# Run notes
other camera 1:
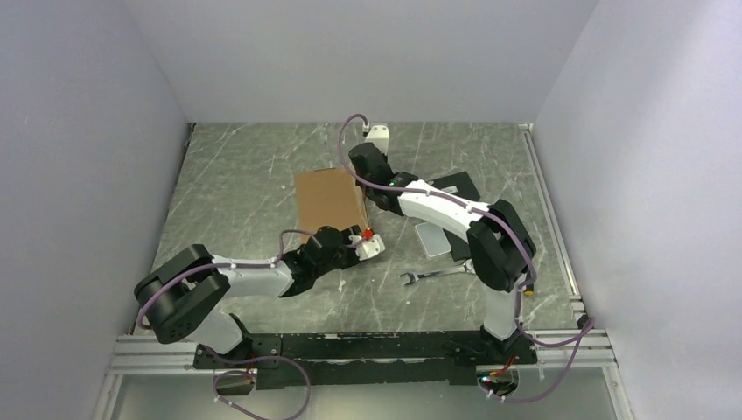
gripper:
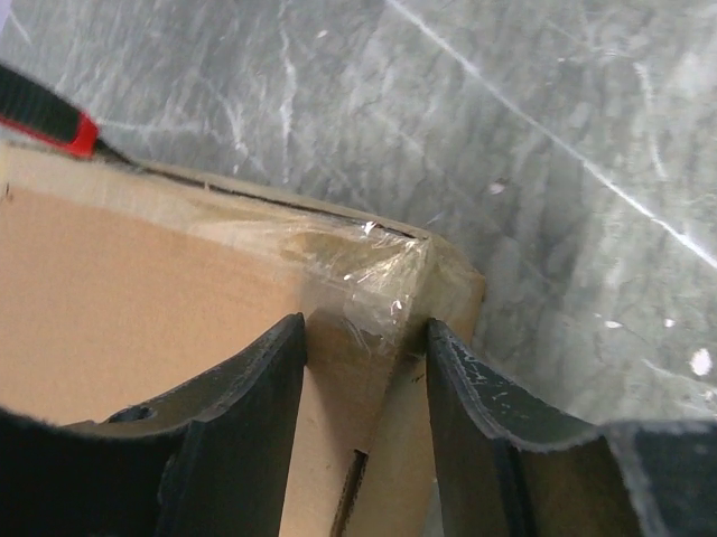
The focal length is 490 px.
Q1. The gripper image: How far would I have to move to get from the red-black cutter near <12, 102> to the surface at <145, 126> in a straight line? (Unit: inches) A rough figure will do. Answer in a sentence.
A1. The red-black cutter near <12, 102> and the surface at <145, 126> are 7 in apart.

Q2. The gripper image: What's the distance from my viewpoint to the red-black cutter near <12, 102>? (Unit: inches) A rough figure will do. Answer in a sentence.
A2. From where the picture was taken, the red-black cutter near <12, 102> is about 6 in away.

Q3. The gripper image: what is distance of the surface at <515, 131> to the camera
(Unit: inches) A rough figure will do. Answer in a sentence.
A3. The range from the camera to the surface at <515, 131> is 8 in.

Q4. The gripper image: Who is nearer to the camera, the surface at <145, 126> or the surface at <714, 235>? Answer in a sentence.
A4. In the depth comparison of the surface at <145, 126> and the surface at <714, 235>, the closer one is the surface at <714, 235>.

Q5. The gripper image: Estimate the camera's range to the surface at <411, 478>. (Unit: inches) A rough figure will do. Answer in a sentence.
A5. The surface at <411, 478> has a depth from the camera of 6 in.

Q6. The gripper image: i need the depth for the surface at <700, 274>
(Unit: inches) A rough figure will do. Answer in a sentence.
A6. The distance from the camera to the surface at <700, 274> is 6 in.

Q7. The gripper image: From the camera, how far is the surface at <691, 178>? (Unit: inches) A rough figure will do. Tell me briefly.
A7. The surface at <691, 178> sits 6 in from the camera.

